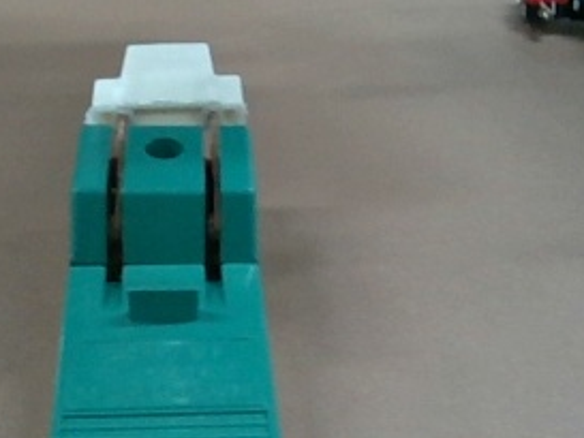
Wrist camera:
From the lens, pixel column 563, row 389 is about twenty-one centimetres away.
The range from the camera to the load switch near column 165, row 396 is sixteen centimetres.
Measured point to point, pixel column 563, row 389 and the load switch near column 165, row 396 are ten centimetres apart.
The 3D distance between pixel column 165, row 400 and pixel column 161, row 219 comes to four centimetres.
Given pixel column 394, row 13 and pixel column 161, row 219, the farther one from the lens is pixel column 394, row 13.
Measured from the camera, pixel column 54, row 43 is thirty-three centimetres away.
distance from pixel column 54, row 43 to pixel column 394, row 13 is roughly fourteen centimetres
